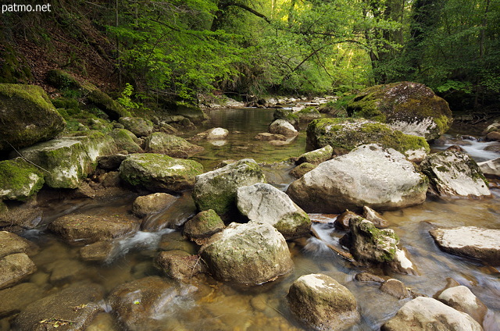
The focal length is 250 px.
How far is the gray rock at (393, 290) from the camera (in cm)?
272.3
